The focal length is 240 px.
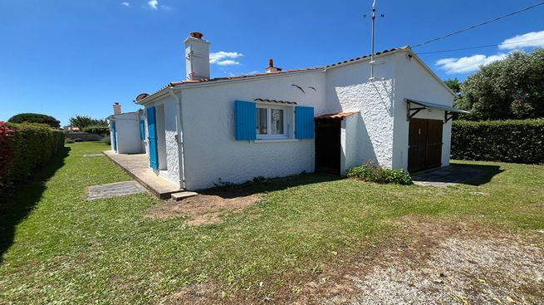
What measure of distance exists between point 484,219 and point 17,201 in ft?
33.5

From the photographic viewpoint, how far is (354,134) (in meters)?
8.65

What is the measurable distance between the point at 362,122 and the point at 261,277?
726 cm

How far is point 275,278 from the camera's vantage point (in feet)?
9.05

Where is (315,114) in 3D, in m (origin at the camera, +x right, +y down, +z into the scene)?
(1.80, -1.57, 9.55)

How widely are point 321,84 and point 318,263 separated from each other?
26.0 ft

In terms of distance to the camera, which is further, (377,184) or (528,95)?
(528,95)

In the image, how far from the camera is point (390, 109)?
776 cm

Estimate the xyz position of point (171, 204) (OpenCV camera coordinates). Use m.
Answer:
(-2.34, 1.22, 5.80)

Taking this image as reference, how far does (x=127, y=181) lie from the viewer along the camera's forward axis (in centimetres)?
858

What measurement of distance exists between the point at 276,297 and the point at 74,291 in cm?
216

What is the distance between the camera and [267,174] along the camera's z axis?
8.20 m

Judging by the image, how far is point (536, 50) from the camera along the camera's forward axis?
48.4 feet

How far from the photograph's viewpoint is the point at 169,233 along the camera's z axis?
416 cm

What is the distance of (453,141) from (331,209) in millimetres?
12869

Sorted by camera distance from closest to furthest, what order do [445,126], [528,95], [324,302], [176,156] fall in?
[324,302], [176,156], [445,126], [528,95]

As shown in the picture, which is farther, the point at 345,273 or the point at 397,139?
the point at 397,139

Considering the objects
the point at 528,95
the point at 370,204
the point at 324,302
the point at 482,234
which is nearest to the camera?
the point at 324,302

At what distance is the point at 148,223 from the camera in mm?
4645

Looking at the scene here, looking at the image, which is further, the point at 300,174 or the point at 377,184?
the point at 300,174

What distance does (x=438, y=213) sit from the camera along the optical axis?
15.2 feet

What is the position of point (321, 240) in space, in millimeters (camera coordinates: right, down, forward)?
(777, 1340, 3635)

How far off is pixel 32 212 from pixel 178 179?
2.90 m
